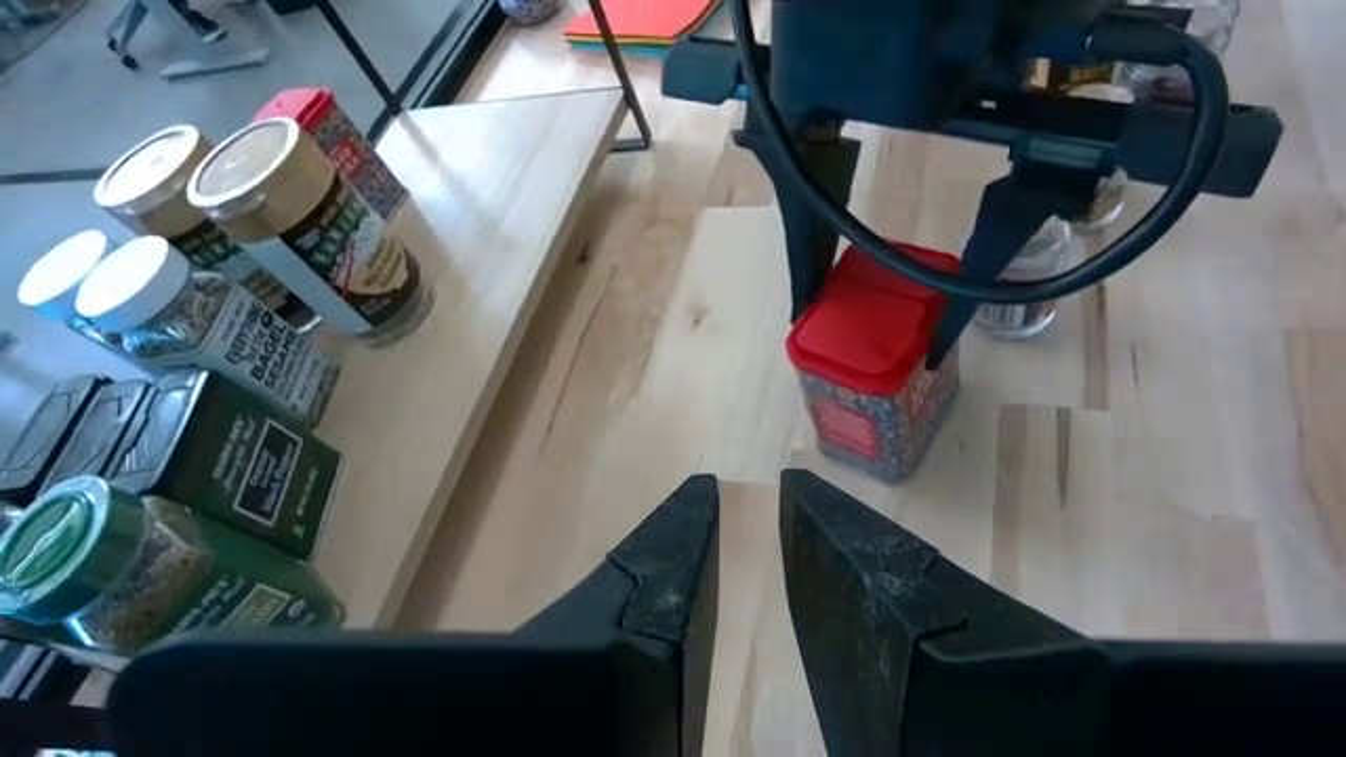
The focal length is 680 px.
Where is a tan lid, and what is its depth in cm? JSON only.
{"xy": [148, 177], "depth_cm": 32.6}
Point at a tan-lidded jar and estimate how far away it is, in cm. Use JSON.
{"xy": [268, 188], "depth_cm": 29.3}
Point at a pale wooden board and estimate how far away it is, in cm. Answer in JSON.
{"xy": [493, 160], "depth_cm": 44.6}
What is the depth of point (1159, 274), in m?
0.313
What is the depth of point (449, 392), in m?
0.344
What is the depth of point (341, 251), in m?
0.326
